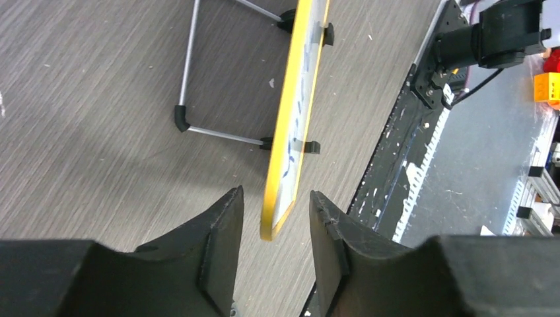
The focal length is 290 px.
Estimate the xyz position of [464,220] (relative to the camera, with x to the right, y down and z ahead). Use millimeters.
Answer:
(370, 120, 566)

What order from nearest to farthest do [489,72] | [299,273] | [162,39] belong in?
[162,39], [299,273], [489,72]

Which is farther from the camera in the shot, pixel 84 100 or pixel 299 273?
pixel 299 273

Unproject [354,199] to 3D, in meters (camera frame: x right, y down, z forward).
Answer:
(0.109, 0.056, 0.416)

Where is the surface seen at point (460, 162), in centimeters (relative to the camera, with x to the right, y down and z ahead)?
(35.2, 0.3, 55.1)

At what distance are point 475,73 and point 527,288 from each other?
26.79 inches

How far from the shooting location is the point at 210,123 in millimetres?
302

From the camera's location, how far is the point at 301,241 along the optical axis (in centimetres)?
36.8

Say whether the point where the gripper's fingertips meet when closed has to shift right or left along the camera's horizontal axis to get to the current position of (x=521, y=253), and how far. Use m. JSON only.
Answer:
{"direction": "right", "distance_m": 0.031}

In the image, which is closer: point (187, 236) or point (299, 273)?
point (187, 236)

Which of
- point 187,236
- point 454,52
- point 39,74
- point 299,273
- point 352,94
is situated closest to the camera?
point 187,236

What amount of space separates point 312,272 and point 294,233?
0.064 meters

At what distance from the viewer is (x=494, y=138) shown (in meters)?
0.617

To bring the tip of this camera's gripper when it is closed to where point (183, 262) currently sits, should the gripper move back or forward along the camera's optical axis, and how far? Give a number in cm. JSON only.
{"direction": "back", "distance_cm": 9.1}

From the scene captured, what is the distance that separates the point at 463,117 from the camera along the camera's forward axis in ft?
1.812

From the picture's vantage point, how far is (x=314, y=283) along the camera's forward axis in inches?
15.08

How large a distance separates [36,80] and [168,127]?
0.347 ft

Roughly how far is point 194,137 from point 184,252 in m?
0.241

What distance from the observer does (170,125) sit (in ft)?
0.921

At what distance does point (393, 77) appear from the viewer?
0.445 meters

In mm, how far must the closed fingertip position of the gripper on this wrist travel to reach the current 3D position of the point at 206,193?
171

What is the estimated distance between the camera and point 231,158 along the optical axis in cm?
31.5

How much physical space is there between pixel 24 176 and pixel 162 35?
167 mm

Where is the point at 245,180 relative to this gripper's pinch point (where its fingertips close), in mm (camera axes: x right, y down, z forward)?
(-37, 5, 175)

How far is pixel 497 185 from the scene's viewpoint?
0.635m

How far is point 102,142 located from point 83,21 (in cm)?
10.4

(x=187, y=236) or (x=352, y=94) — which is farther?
(x=352, y=94)
